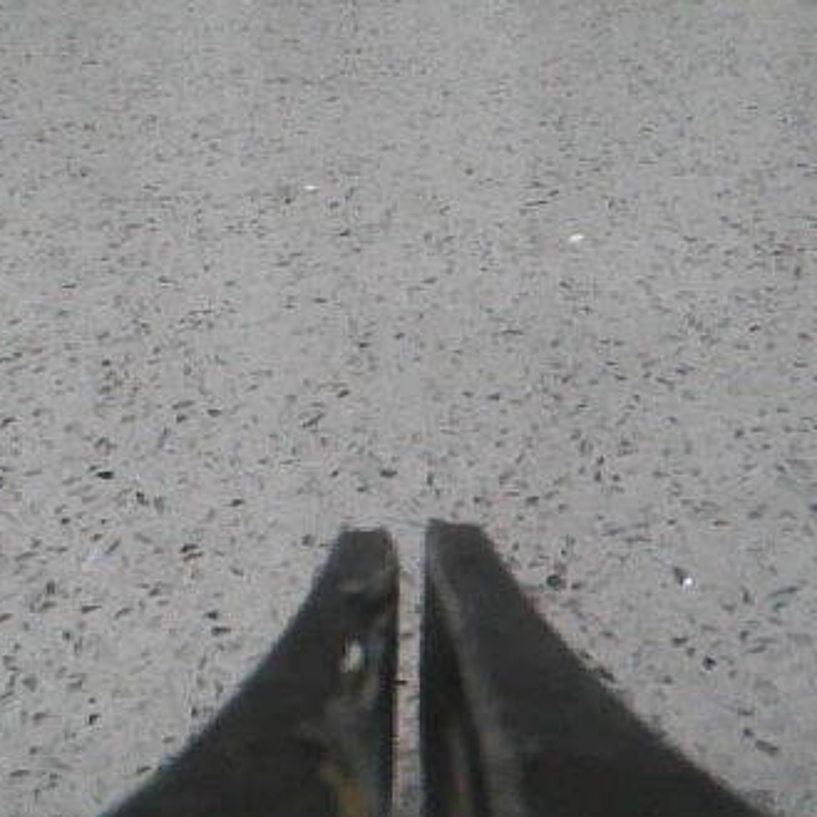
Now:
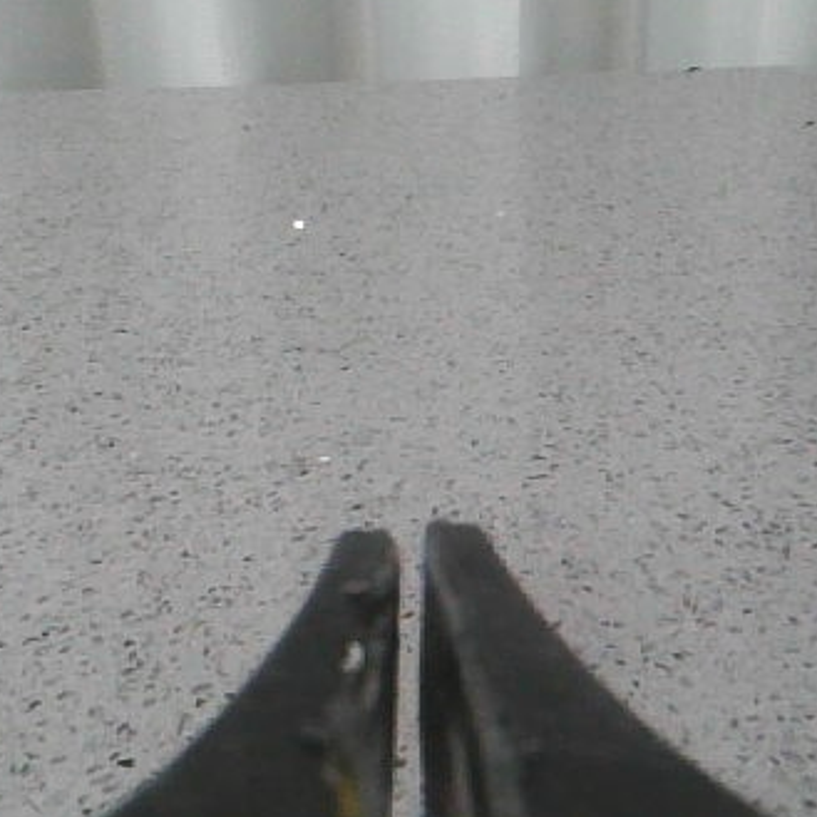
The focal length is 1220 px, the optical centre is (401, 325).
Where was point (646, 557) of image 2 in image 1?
[650, 278]
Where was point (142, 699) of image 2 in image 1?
[122, 415]
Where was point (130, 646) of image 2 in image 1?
[108, 366]
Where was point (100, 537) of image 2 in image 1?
[74, 263]
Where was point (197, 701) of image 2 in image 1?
[179, 417]
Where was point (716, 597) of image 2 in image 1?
[723, 315]
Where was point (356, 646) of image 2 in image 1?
on the gripper
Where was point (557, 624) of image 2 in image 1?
[555, 343]
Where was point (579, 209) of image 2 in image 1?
out of view
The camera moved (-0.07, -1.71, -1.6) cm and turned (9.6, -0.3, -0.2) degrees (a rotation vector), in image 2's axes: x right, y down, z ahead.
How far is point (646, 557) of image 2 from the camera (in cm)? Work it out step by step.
Match in image 1: (650, 278)
Lens distortion: small
With the camera's turn undone = (650, 278) rotated by (-9.6, 0.3, 0.2) degrees = (658, 484)
Parallax in y = 484 − 557 = -73 px
Pixels from centre = 484 − 325 = 159 px
Depth = (focal length × move down − pixels from centre × move ahead) / parallax = (1220 × (-1.71) − 159 × (-1.6)) / (-73) = (-2086.2 − (-254.4)) / (-73) = -1831.8 / (-73) = 25.1 cm
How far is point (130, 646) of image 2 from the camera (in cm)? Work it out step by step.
Match in image 1: (108, 366)
Lens distortion: small
With the camera's turn undone = (108, 366) rotated by (-9.6, 0.3, 0.2) degrees = (108, 573)
Parallax in y = 573 − 646 = -73 px
Pixels from centre = 573 − 325 = 248 px
Depth = (focal length × move down − pixels from centre × move ahead) / parallax = (1220 × (-1.71) − 248 × (-1.6)) / (-73) = (-2086.2 − (-396.8)) / (-73) = -1689.4 / (-73) = 23.1 cm
